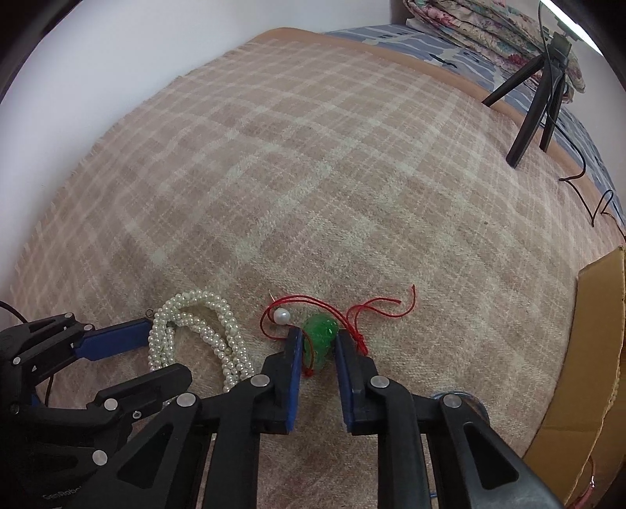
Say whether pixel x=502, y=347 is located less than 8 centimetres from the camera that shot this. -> no
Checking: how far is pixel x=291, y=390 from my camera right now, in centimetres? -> approximately 7.6 centimetres
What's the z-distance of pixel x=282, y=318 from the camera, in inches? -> approximately 4.8 inches
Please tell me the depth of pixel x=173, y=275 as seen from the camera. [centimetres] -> approximately 13.3 centimetres
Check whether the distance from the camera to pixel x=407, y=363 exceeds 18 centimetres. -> no
